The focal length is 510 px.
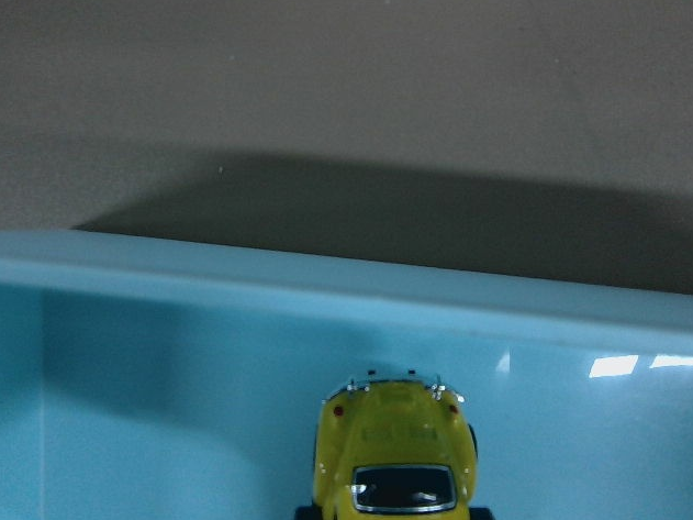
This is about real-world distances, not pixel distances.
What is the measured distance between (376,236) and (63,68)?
13.0 centimetres

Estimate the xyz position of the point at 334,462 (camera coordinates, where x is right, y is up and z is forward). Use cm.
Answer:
(-0.3, -5.3, 13.3)

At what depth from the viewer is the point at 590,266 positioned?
0.178 metres

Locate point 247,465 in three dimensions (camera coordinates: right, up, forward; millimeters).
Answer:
(-39, -81, 200)

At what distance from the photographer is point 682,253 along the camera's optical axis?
175mm

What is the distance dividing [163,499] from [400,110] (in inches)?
7.01

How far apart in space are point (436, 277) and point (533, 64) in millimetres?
79

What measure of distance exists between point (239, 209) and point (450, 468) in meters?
0.114

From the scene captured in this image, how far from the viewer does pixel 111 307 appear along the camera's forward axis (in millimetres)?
196

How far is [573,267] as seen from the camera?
179mm

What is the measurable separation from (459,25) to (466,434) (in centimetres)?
13.1

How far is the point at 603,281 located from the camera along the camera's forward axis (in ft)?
0.587

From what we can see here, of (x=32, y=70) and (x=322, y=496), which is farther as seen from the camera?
(x=32, y=70)

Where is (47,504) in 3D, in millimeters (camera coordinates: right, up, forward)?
(-124, -102, 211)

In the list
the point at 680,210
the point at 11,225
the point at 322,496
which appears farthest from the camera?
the point at 11,225

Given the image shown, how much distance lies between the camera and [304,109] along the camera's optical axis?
179mm

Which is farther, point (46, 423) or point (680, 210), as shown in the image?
point (46, 423)

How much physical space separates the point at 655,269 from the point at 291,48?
149 mm

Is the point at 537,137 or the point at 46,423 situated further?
the point at 46,423

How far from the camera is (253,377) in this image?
19.5 centimetres

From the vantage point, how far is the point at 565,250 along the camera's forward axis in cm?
17.8

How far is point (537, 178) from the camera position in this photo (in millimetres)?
176

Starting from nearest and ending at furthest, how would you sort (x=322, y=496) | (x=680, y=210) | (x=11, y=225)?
1. (x=322, y=496)
2. (x=680, y=210)
3. (x=11, y=225)
